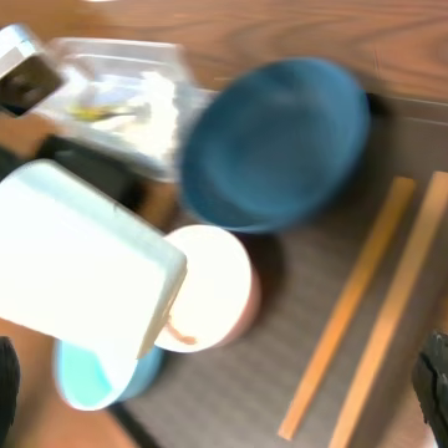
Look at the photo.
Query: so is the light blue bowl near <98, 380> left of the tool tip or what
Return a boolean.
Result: True
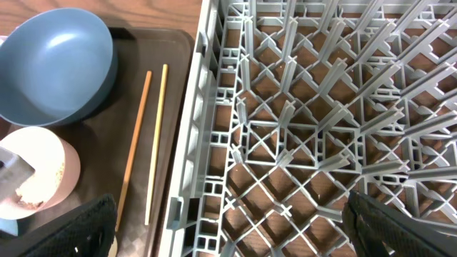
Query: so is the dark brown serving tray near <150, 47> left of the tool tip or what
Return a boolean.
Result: True
